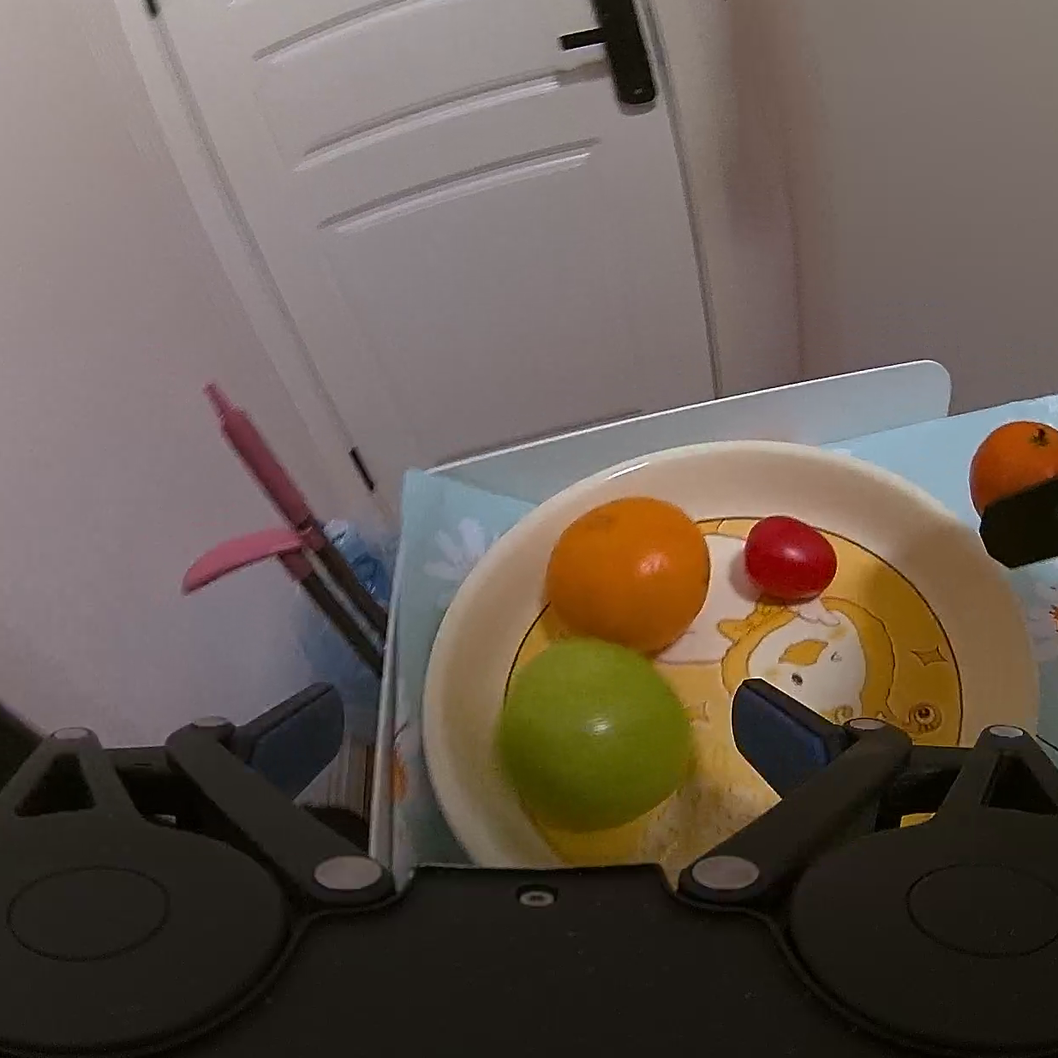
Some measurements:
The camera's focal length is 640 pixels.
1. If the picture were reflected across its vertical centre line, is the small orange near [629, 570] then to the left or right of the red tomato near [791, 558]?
right
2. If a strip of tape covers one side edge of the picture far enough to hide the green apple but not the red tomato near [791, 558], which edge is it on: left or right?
left
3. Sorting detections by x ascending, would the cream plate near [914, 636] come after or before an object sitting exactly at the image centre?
after
